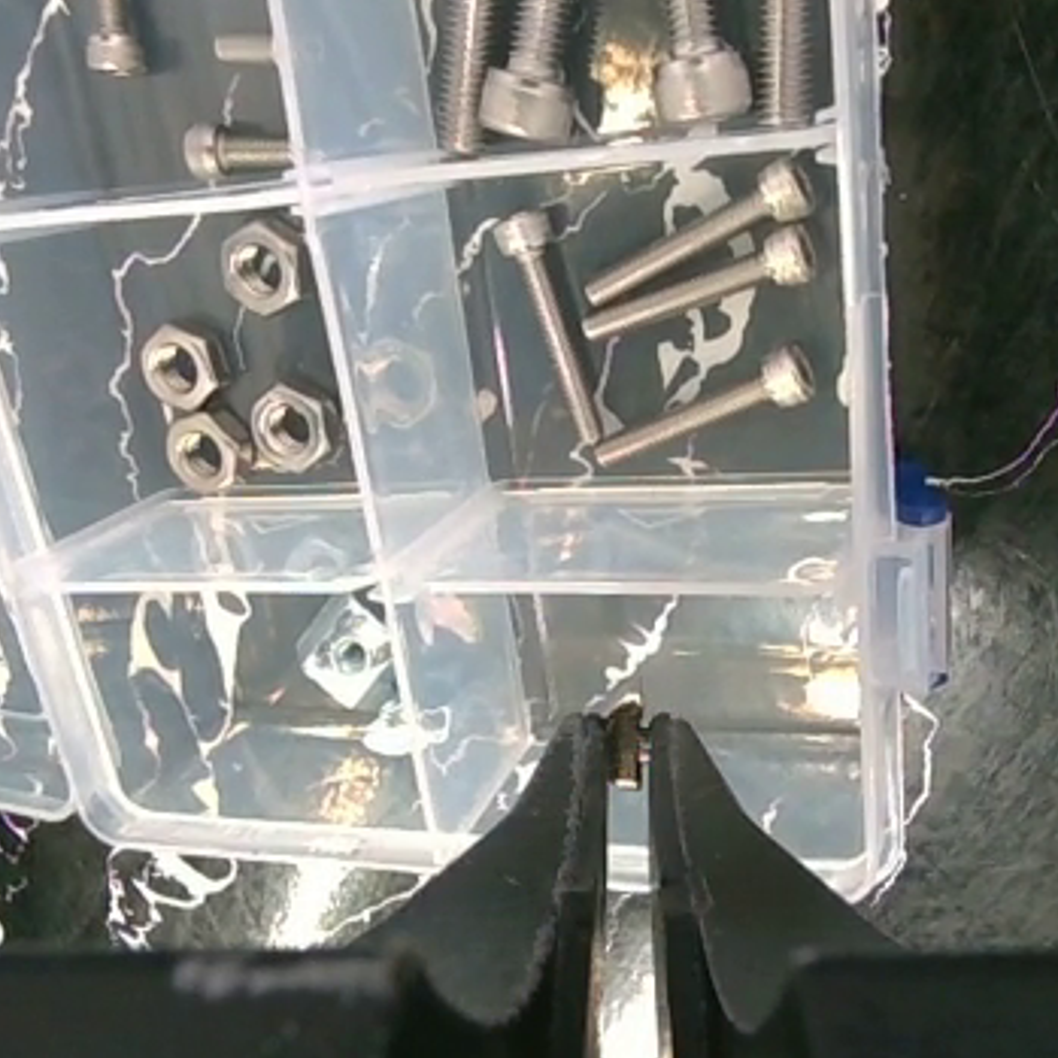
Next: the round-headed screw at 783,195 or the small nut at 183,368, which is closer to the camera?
the round-headed screw
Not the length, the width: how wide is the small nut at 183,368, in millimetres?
13 mm
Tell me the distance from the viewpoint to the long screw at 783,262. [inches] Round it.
6 in
